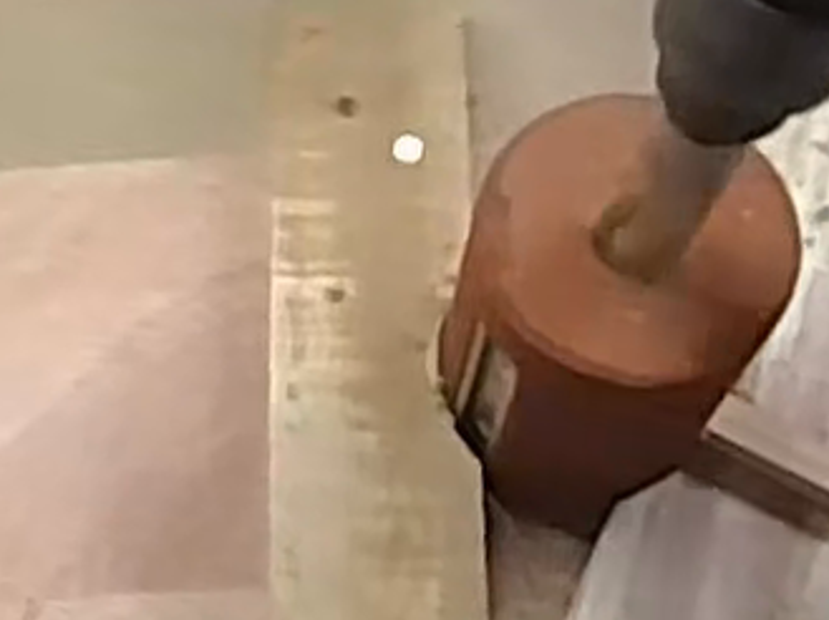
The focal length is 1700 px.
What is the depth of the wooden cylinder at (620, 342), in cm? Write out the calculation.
Endpoints: (698, 149), (514, 517)
True size ≈ 11.1 cm
Size in pixels = √((698 - 514)² + (517 - 149)²) = 411 px
Depth = focal length × true size / size in pixels = 1700 × 11.1 / 411 = 45.9 cm
